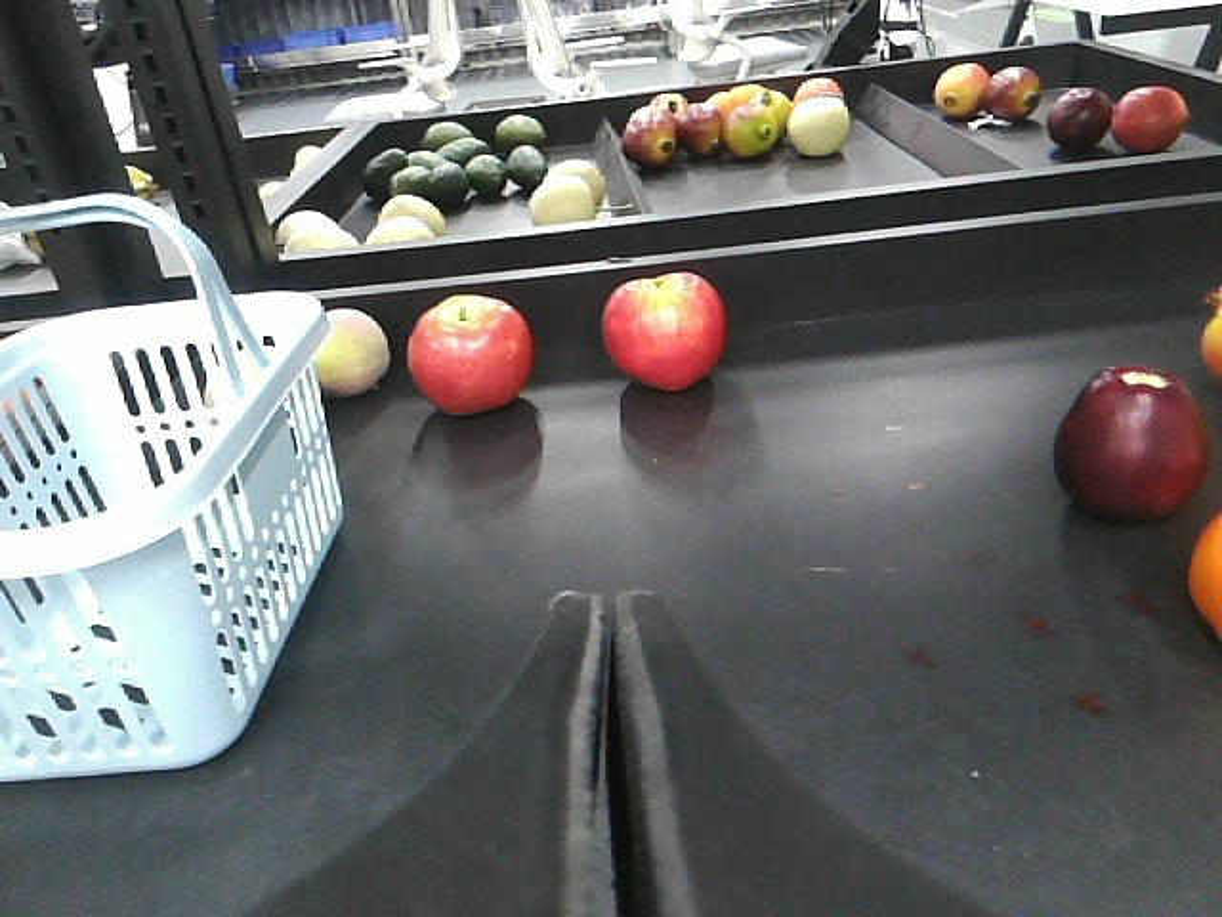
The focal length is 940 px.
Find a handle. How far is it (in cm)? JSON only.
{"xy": [96, 209], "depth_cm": 41.5}
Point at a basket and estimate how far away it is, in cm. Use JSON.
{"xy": [172, 507], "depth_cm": 38.0}
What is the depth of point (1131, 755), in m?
0.402
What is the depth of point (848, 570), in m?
0.530
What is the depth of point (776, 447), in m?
0.662
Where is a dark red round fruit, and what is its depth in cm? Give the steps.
Pixel: (1131, 449)
Endpoints: (1132, 365), (1132, 520)
Size in the image = 520 − 365 = 155 px
Physical size ≈ 8.5 cm
Depth = focal length × physical size / size in the image = 940 × 8.5 / 155 = 51.5 cm
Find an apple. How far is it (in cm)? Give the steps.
Pixel: (472, 342)
Endpoints: (407, 354), (533, 354)
Size in the image = 533 − 407 = 126 px
Physical size ≈ 9.7 cm
Depth = focal length × physical size / size in the image = 940 × 9.7 / 126 = 72.4 cm
